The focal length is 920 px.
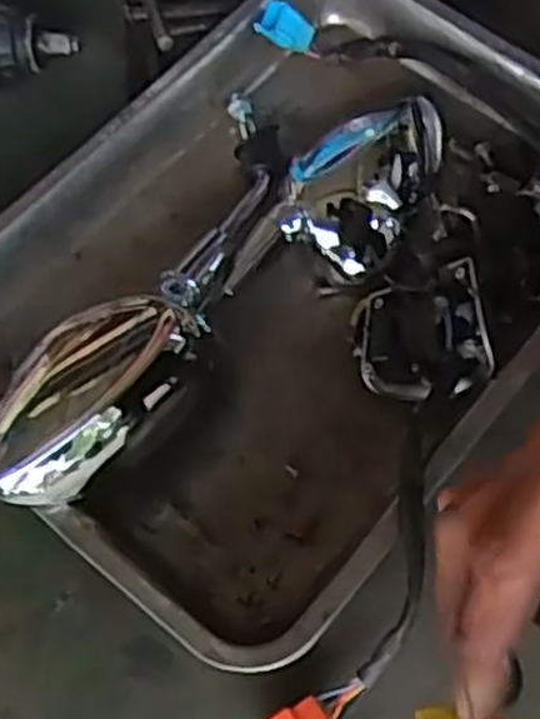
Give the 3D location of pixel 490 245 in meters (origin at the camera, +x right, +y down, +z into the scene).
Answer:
(0.132, -0.068, 0.549)

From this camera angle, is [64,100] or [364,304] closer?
[364,304]

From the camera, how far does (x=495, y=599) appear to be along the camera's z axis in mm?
235

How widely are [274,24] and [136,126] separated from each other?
0.360 feet

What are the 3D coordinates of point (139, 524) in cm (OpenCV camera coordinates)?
(-7.0, 9.0, 50.3)

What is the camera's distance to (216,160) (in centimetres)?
59.0

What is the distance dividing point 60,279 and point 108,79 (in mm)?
152

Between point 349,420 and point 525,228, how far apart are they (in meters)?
0.156

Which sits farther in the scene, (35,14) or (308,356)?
(35,14)

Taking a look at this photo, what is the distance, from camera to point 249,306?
53.8cm

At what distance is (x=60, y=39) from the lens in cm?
61.6

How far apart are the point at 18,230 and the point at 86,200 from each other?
5.0 cm

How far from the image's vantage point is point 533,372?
1.556 ft

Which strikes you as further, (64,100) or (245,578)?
(64,100)

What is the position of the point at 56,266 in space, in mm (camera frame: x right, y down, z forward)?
(-128, -56, 568)

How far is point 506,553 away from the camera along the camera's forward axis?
236 mm

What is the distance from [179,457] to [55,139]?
0.841 ft

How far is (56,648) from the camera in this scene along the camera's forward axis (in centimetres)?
48.2

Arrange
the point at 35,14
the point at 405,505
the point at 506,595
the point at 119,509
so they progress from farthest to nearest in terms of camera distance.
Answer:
the point at 35,14
the point at 119,509
the point at 405,505
the point at 506,595

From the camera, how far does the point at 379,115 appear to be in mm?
584

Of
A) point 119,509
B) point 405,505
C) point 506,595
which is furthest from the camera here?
point 119,509

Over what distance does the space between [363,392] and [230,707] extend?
183 mm

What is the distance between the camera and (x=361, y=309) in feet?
1.770
